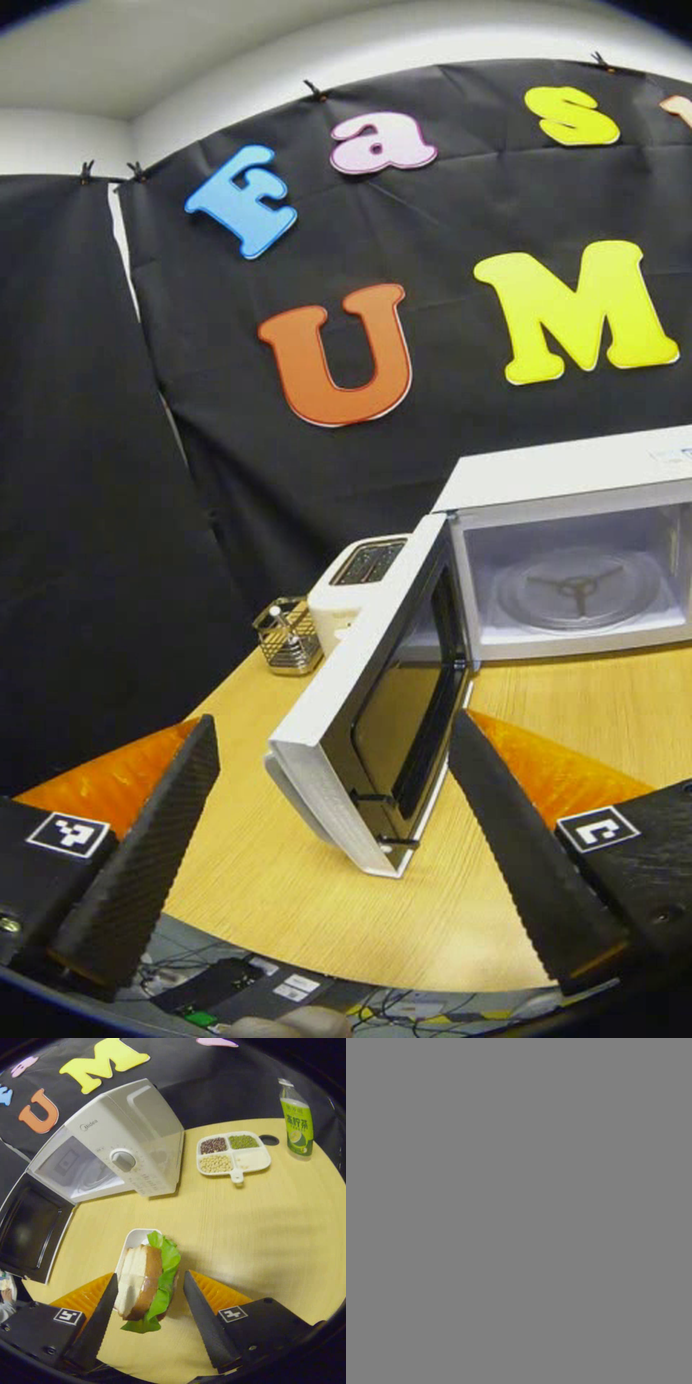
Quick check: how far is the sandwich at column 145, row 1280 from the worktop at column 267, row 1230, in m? 0.195 m
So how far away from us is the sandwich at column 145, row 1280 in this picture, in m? 0.124 m
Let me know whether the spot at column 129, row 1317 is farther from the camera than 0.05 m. yep
